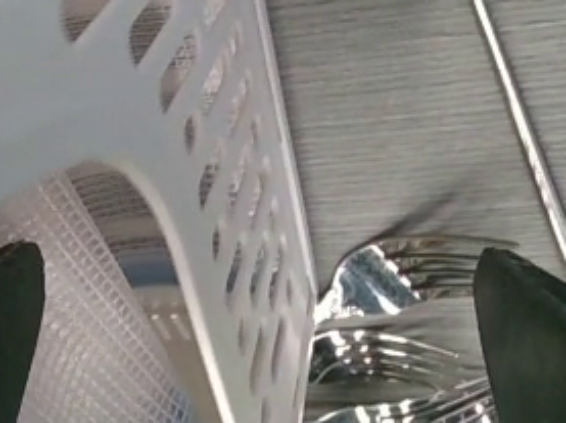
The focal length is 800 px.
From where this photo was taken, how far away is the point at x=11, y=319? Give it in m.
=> 0.13 m
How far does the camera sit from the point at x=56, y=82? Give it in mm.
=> 93 mm
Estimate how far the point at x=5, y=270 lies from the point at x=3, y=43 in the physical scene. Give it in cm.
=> 6 cm
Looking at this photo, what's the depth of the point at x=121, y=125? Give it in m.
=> 0.11 m
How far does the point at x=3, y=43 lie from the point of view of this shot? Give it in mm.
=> 81 mm
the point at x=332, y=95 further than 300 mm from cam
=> No
